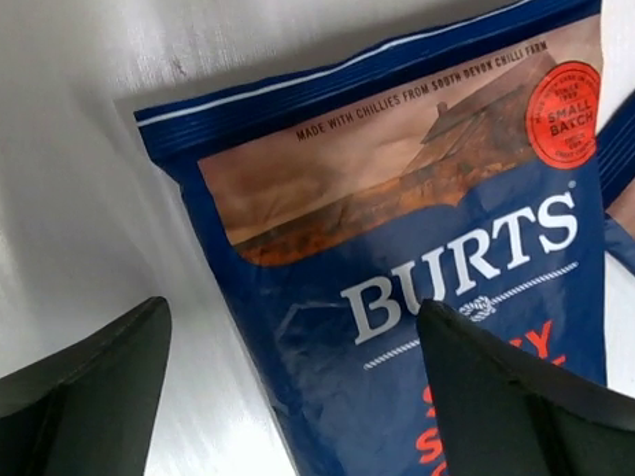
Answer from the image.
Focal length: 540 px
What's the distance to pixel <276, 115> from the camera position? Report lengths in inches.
5.0 inches
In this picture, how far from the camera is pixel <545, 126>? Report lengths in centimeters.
15.4 centimeters
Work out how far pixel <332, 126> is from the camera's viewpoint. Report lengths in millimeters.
133 millimeters
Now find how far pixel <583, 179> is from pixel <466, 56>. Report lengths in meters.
0.055 meters
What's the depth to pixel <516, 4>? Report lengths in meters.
0.143 meters
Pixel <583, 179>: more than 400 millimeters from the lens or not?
Nope
